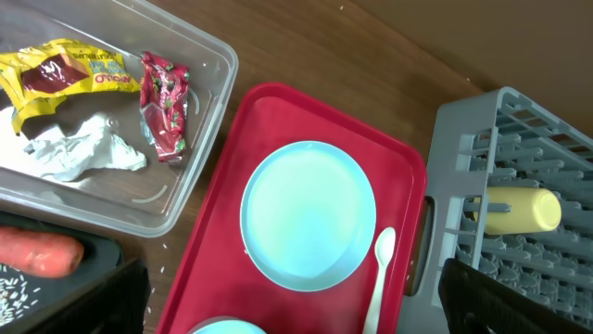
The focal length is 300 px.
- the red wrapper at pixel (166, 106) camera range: 32.6 cm
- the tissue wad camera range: 28.5 cm
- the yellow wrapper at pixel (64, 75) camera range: 26.9 cm
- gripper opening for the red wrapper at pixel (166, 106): 4.5 cm
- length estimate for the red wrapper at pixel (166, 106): 10.9 cm
